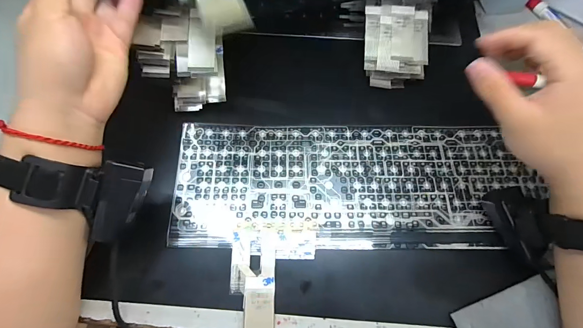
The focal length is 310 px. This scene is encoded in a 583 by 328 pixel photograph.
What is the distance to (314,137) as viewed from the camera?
0.355 m

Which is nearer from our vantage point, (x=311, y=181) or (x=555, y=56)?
(x=555, y=56)

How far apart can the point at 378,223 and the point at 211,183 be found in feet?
0.592

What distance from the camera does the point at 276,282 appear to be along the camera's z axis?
11.64 inches

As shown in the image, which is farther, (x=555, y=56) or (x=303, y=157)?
(x=303, y=157)

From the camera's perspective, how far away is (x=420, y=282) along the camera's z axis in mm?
303

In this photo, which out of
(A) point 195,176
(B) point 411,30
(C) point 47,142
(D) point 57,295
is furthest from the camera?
(B) point 411,30

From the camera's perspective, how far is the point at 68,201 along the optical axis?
241mm

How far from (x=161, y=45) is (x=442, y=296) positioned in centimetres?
37.5

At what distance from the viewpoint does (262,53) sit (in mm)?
396

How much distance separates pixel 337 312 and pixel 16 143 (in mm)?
297

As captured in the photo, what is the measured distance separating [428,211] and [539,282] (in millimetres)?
119

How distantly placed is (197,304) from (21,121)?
20.7 cm

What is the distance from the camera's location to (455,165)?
1.138 ft

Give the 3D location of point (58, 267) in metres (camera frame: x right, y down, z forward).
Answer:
(-0.195, 0.086, 0.257)

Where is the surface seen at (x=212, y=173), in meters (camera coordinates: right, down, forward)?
(-0.086, 0.011, 0.337)

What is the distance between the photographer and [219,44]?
37.4 cm

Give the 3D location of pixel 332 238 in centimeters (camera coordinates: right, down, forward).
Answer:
(4.1, 7.5, 31.1)

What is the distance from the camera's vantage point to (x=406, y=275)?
0.304 m

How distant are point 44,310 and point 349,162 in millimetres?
305

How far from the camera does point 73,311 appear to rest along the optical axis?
271mm

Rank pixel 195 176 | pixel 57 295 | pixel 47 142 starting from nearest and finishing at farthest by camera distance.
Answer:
pixel 47 142 → pixel 57 295 → pixel 195 176

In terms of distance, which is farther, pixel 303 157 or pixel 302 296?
pixel 303 157
